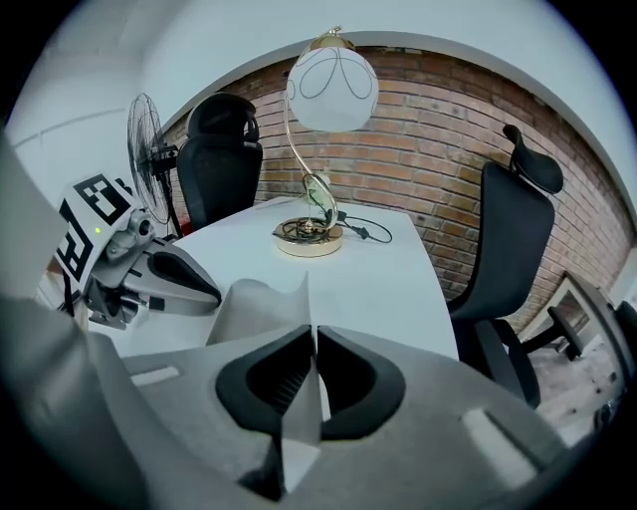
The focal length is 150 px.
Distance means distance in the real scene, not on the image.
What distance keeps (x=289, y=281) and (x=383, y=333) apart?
150 millimetres

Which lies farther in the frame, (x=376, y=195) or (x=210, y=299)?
(x=376, y=195)

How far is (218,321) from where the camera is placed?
15.8 centimetres

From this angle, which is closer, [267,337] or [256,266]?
[267,337]

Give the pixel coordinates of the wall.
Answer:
(448, 130)

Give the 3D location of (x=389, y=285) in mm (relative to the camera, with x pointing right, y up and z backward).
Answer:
(114, -54, -225)

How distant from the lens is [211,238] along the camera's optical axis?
0.34 meters

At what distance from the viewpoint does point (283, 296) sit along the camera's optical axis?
0.20 m

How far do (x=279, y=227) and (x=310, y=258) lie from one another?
0.11 meters

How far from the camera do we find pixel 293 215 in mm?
483

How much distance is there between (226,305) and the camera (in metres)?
0.18

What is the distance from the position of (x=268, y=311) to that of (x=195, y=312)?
8.9 centimetres

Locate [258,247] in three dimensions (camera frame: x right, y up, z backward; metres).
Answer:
(-0.128, 0.009, -0.309)

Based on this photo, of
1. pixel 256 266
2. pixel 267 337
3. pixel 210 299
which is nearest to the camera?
pixel 267 337

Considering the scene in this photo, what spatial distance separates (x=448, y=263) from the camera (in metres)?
0.62

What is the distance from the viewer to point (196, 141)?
0.27 m

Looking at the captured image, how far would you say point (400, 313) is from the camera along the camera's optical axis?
181 mm

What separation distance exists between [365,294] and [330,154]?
2.073 ft
